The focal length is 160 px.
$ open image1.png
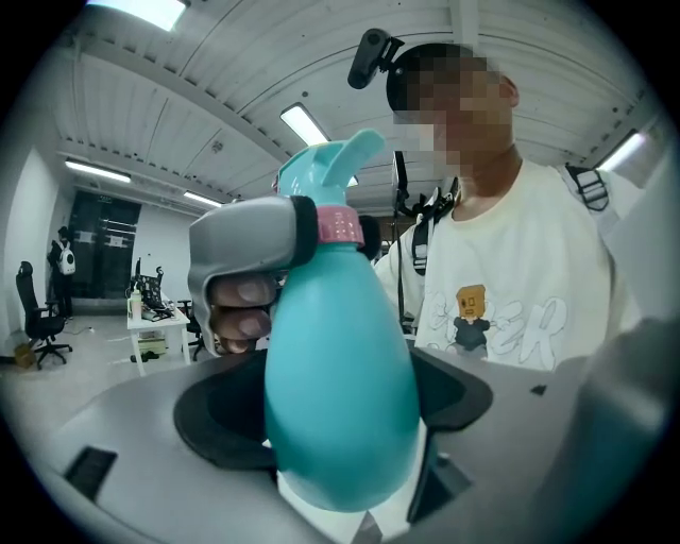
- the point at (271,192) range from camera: 10.4 ft
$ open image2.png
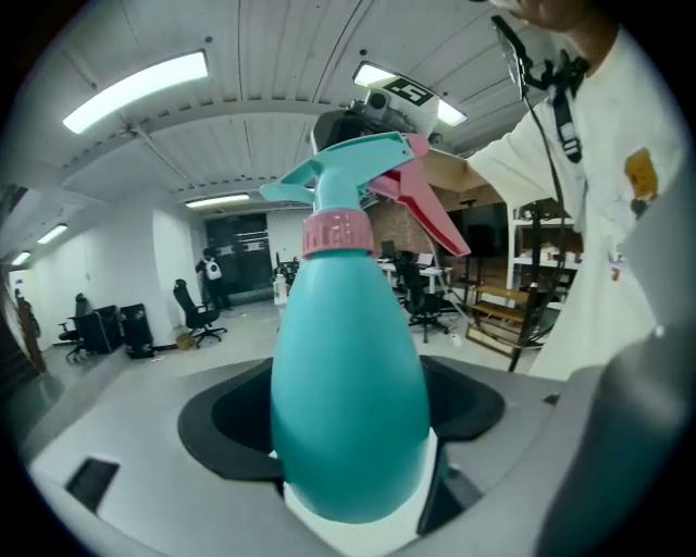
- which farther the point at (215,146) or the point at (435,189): the point at (435,189)
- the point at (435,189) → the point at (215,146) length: 13.0 ft
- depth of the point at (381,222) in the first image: 10.1 ft
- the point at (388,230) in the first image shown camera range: 9.9 ft
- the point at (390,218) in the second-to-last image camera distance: 9.9 ft
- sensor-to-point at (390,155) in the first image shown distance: 6.1 ft
